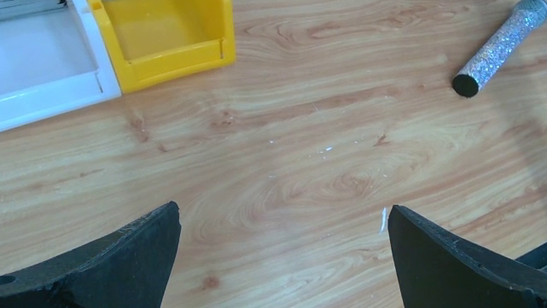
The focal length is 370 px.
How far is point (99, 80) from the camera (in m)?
0.325
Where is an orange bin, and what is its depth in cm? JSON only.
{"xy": [176, 50], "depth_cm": 35.2}
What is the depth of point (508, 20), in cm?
55.7
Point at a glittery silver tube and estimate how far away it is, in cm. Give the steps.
Pixel: (501, 37)
Edges: (490, 37), (511, 55)
Size in pixels = √((511 - 490)² + (55 - 37)²) = 28 px
Physical size ≈ 3.9 cm
Depth = focal length · physical size / size in pixels = 370 · 3.9 / 28 = 51.5 cm
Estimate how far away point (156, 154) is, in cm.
37.0
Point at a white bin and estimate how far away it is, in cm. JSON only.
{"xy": [38, 101], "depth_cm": 30.9}
